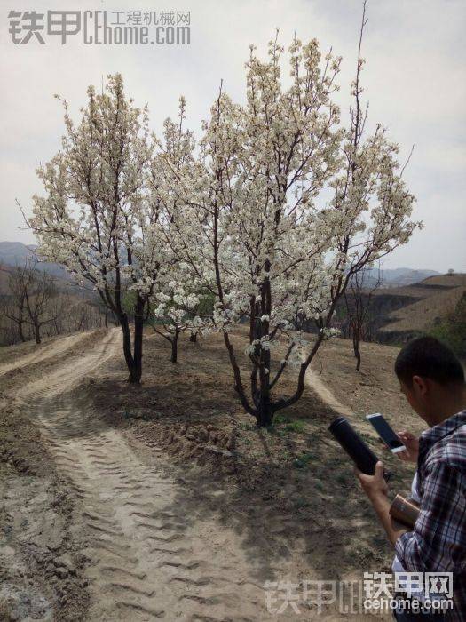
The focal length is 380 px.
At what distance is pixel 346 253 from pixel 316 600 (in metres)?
5.72

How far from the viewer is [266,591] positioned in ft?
14.4

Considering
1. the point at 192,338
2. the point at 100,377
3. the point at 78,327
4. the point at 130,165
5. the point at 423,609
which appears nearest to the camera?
the point at 423,609

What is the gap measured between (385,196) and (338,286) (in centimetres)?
239

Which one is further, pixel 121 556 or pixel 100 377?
pixel 100 377

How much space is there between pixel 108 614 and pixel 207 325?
16.8 ft

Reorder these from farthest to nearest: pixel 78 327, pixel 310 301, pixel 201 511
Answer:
1. pixel 78 327
2. pixel 310 301
3. pixel 201 511

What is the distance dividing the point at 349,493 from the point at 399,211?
563 cm

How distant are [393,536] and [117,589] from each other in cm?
356

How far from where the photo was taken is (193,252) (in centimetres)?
832

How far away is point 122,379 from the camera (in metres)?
13.4

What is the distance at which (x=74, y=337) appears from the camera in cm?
2747

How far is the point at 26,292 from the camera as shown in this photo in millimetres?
27312

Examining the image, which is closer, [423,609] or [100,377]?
[423,609]

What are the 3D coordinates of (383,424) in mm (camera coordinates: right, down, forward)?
(1156, 867, 2939)

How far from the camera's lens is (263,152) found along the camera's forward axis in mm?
7125

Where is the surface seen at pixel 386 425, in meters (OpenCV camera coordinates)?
(1.17, 0.87, 2.93)

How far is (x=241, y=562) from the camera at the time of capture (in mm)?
4805

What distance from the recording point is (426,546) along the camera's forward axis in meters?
1.74

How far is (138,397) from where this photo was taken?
11.2 metres

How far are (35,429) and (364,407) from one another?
9486 millimetres

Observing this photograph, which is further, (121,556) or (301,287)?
(301,287)

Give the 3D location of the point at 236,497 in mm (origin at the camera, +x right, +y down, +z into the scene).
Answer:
(57, 2988, 6164)
